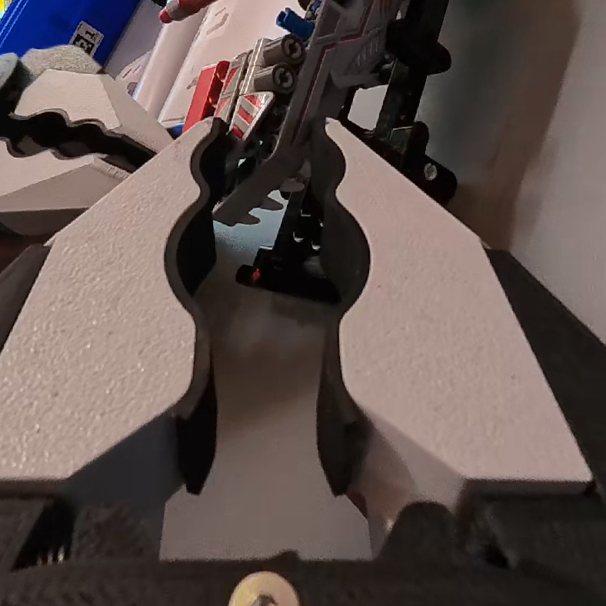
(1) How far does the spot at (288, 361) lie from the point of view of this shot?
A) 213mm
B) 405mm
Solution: A)
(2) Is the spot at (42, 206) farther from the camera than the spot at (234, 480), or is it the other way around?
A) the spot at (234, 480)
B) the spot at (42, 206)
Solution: A)
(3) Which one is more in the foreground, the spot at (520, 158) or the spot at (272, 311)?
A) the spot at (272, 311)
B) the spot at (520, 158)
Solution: B)
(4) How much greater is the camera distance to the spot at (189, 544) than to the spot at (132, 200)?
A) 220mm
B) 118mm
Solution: B)
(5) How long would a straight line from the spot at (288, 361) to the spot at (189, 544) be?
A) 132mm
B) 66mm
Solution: B)
